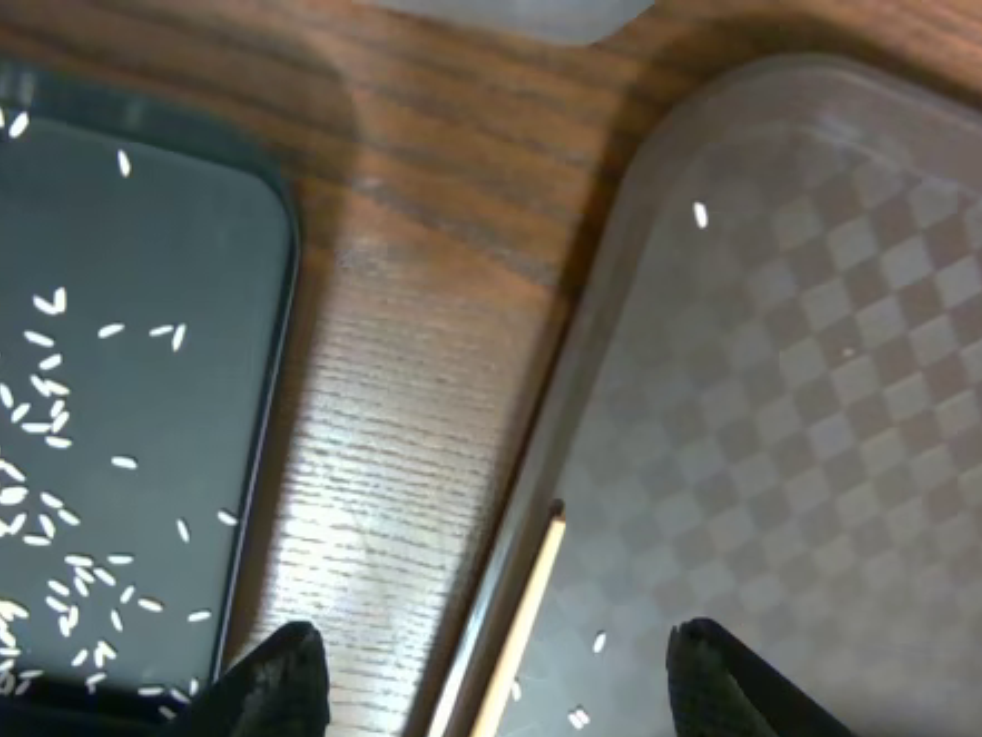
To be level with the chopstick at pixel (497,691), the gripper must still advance 9.1 cm.
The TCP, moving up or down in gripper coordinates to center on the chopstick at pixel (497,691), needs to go 10.7 cm down.
